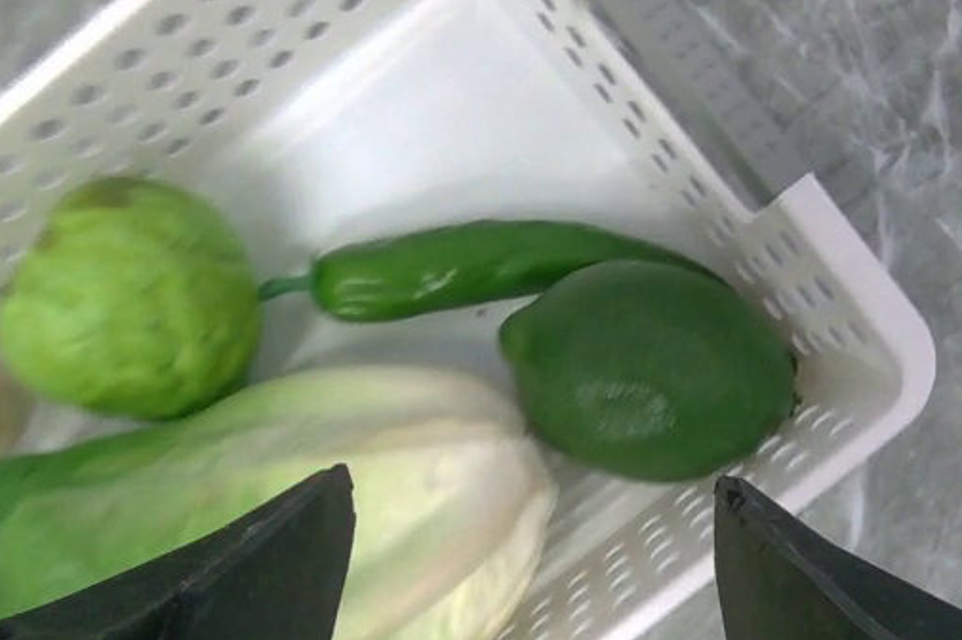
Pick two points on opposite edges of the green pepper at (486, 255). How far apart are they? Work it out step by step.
True size: about 2.7 cm
Edge pixels: (482, 219), (492, 302)
Apparent size = sqrt((492 - 482)^2 + (302 - 219)^2) = 84 px
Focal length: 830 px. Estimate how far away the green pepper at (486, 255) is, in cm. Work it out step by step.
Distance from the camera = focal length * true size / apparent size = 830 * 2.7 / 84 = 26.7 cm
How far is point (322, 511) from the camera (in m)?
0.132
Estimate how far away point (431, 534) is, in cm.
21.7
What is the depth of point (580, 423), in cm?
23.0
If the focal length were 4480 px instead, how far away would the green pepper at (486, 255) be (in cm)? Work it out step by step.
Distance from the camera = focal length * true size / apparent size = 4480 * 2.7 / 84 = 144.0 cm
